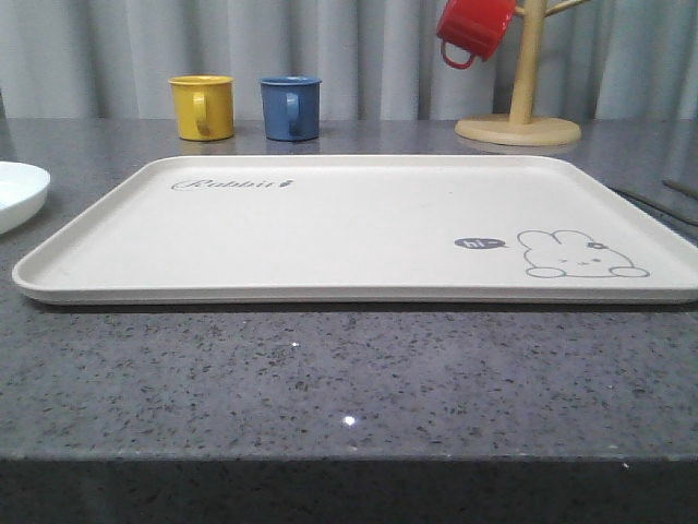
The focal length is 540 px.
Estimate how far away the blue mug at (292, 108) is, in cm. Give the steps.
Real size ≈ 6.4 cm
Edge pixels: (264, 108), (319, 108)
Apparent size = 319 − 264 = 55 px
Depth = focal length × real size ÷ apparent size = 540 × 6.4 ÷ 55 = 62.8 cm
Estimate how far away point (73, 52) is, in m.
0.748
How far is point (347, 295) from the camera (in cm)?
26.6
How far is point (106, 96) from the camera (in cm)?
82.9
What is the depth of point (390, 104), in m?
0.762
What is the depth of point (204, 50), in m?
0.806
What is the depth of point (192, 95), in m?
0.612
